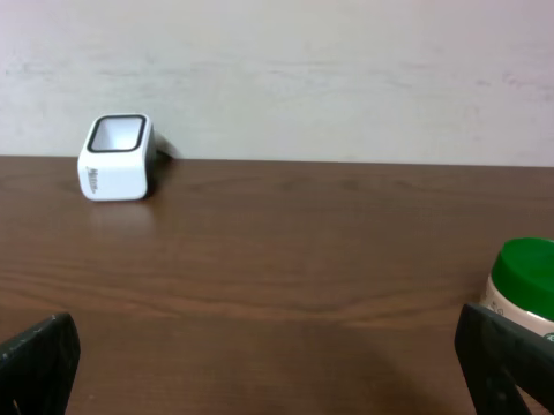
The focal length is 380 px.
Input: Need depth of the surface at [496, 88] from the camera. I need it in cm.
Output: 56.0 centimetres
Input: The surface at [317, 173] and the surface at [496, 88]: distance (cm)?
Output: 28.9 centimetres
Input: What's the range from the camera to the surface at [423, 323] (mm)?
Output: 323 millimetres
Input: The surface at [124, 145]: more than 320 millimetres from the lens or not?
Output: Yes
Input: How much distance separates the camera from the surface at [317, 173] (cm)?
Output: 58.5 centimetres
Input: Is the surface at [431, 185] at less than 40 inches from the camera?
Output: Yes
